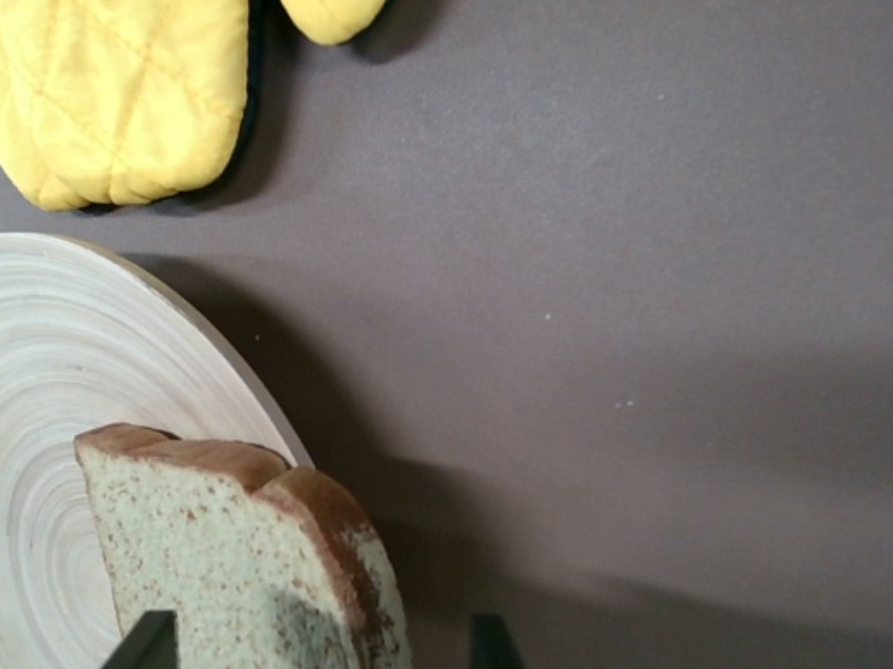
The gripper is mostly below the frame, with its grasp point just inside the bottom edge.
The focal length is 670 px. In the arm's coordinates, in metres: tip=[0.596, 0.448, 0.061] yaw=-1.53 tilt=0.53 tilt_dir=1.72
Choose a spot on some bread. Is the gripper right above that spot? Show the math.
Bread: at (269, 566)
Going straight down, the gripper lands at: (327, 640)
Offset right in the picture ≈ -0.018 m
Offset up in the picture ≈ 0.015 m
Picture right, in the arm's axes = (cos(yaw), sin(yaw)) = (cos(-1.53), sin(-1.53)) = (0.041, -0.999)
Picture up, in the arm's axes = (-sin(yaw), cos(yaw)) = (0.999, 0.041)
Move = offset right × picture right + offset up × picture up = -0.018 × (0.041, -0.999) + 0.015 × (0.999, 0.041) = (0.014, 0.019) m
Target = tip + move = (0.596, 0.448) + (0.014, 0.019) = (0.610, 0.467) m
Length of the move = √(0.014² + 0.019²) = 0.024 m
Lined up (within 0.02 m)? 0.024 ≥ 0.02, so no
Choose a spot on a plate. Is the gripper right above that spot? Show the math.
Plate: at (19, 342)
Going straight down, the gripper lands at: (327, 640)
Offset right in the picture ≈ -0.162 m
Offset up in the picture ≈ 0.066 m
Picture right, in the arm's axes = (cos(yaw), sin(yaw)) = (cos(-1.53), sin(-1.53)) = (0.041, -0.999)
Picture up, in the arm's axes = (-sin(yaw), cos(yaw)) = (0.999, 0.041)
Move = offset right × picture right + offset up × picture up = -0.162 × (0.041, -0.999) + 0.066 × (0.999, 0.041) = (0.059, 0.165) m
Target = tip + move = (0.596, 0.448) + (0.059, 0.165) = (0.655, 0.613) m
Length of the move = √(0.059² + 0.165²) = 0.175 m
Lined up (within 0.02 m)? 0.175 ≥ 0.02, so no
